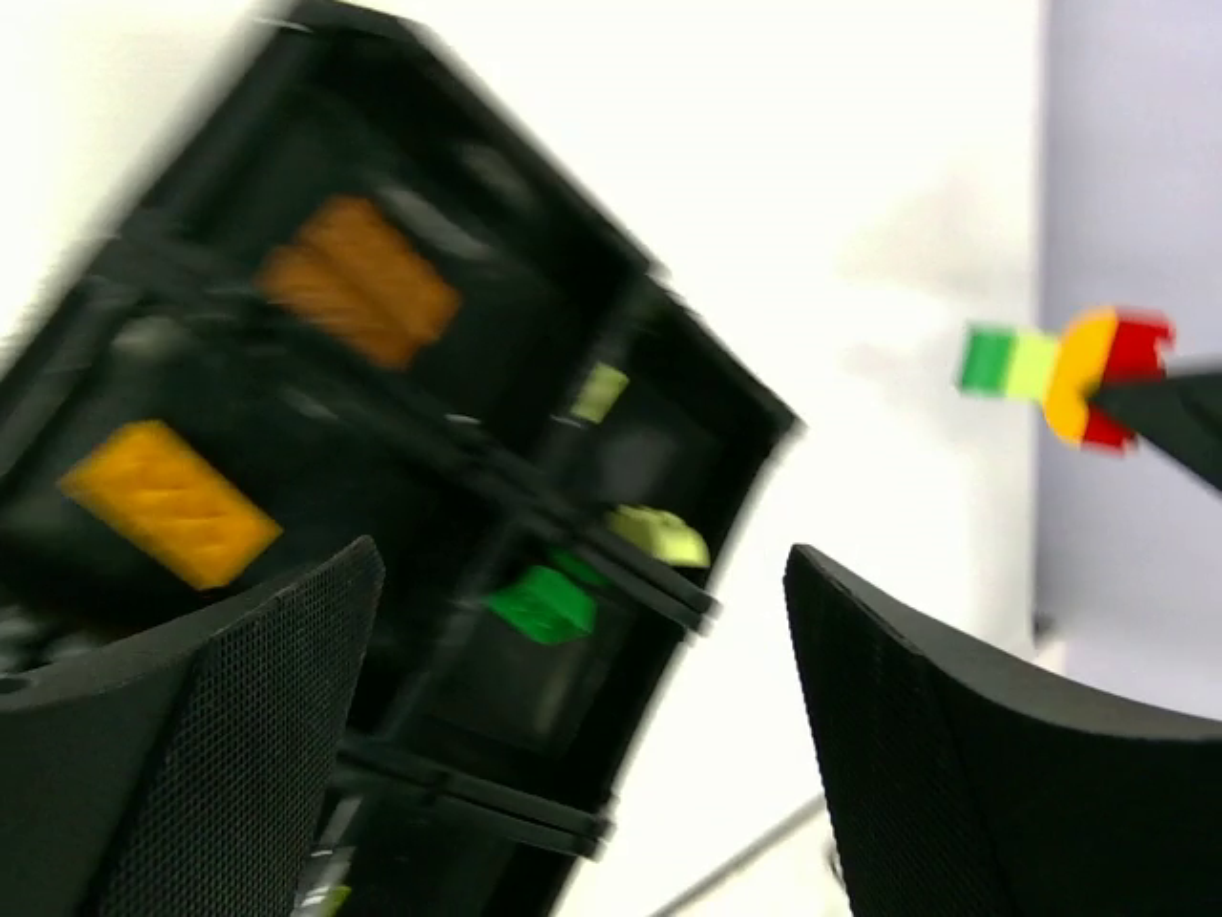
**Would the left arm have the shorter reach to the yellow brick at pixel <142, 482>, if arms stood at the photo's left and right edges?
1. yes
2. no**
1

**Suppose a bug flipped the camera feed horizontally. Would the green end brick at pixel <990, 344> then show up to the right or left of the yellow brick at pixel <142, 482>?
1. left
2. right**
1

